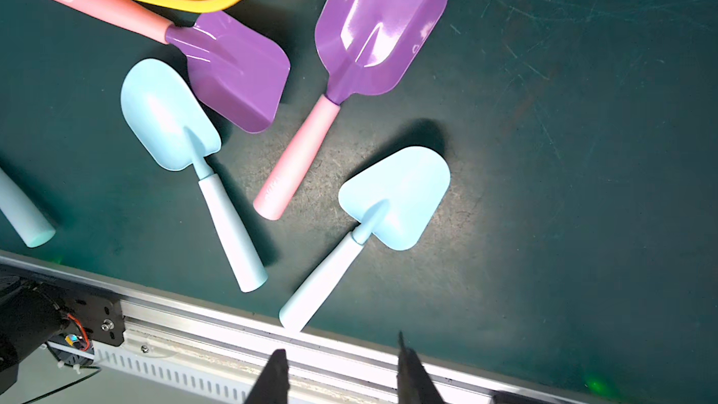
Which way across the photo must the purple shovel seen at x=238, y=62 be dragged so that it reaches the light blue shovel seen at x=391, y=197? Answer right or left. right
Would a 40 centimetres forward shift leave the gripper's fingertips short of the light blue shovel seen at x=391, y=197? True or false? false
Up or down in the image: which way must the light blue shovel seen at x=391, y=197 move to reach the purple shovel seen at x=238, y=62? up
